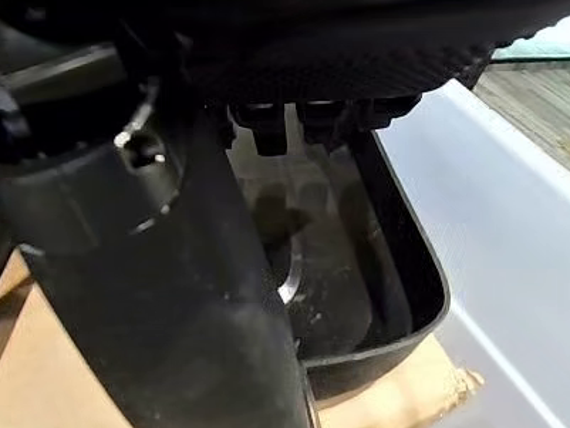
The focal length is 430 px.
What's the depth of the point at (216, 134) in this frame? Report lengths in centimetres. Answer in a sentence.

Measured from the camera, the point at (216, 134) is 6.7 centimetres away.

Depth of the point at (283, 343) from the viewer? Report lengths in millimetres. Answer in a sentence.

From the lens, the point at (283, 343) is about 77 millimetres away.

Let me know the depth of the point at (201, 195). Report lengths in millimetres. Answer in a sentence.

The range from the camera to the point at (201, 195) is 61 millimetres.

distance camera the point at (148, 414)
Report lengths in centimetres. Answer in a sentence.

From the viewpoint of this photo, the point at (148, 414) is 7.1 centimetres away.

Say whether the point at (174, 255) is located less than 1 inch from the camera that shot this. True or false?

False

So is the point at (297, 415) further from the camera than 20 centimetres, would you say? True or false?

False

